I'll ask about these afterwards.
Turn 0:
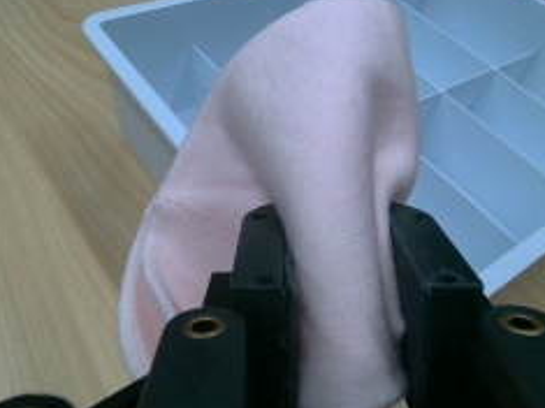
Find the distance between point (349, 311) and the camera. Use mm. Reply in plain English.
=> From the lens, point (349, 311) is about 80 mm away.
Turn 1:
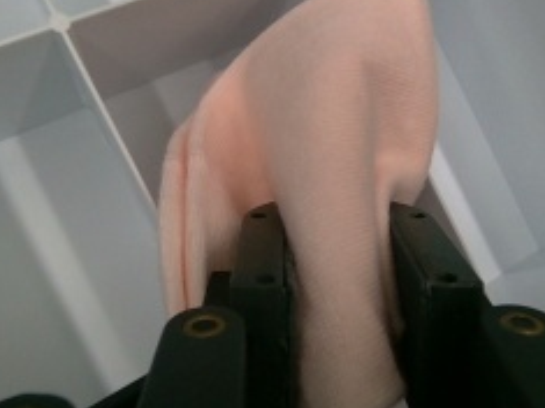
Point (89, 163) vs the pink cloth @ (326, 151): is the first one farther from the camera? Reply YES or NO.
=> YES
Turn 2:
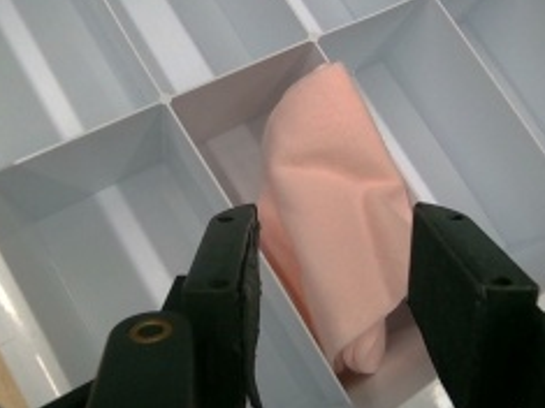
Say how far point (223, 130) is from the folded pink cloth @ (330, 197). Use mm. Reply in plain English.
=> distance from point (223, 130) to the folded pink cloth @ (330, 197) is roughly 71 mm
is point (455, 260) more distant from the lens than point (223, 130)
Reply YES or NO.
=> NO
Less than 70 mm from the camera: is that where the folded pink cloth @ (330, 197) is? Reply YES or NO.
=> NO
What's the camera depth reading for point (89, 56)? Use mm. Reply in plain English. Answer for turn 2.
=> Looking through the camera, point (89, 56) is about 220 mm away.
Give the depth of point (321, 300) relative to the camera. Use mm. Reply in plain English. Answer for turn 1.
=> In camera coordinates, point (321, 300) has a depth of 81 mm.
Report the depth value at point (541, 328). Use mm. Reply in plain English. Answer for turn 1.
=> Point (541, 328) is at a depth of 64 mm.
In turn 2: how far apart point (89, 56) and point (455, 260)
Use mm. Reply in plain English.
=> The real-world distance between point (89, 56) and point (455, 260) is approximately 194 mm.
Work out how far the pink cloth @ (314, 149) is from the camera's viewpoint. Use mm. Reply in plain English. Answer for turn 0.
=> The pink cloth @ (314, 149) has a depth from the camera of 87 mm.
